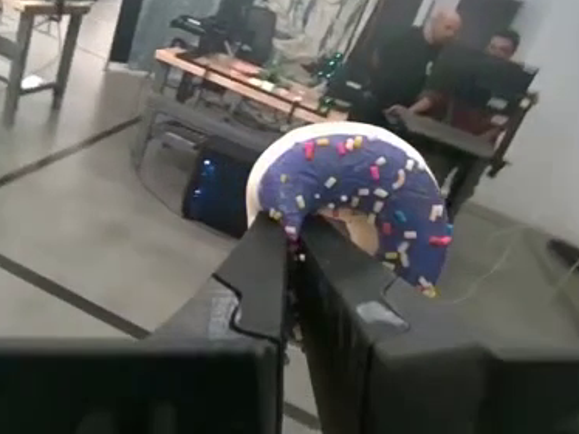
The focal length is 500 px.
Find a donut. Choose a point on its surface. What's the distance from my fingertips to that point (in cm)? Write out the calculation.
Where the fingertips would meet: pixel (277, 236), depth ≈ 10.9 cm
Donut: pixel (339, 171), depth ≈ 10.7 cm
Forward = object depth − fingertip depth = 10.7 − 10.9 = -0.2 cm
Right of the fingertips ≈ 1.3 cm
Down from the fingertips ≈ -1.4 cm
Straight-line distance = √(forward² + right² + down²) = √((-0.2)² + 1.3² + (-1.4)²) = 1.9 cm
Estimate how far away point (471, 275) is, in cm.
325.6
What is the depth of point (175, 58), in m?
2.774
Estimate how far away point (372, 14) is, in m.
3.203
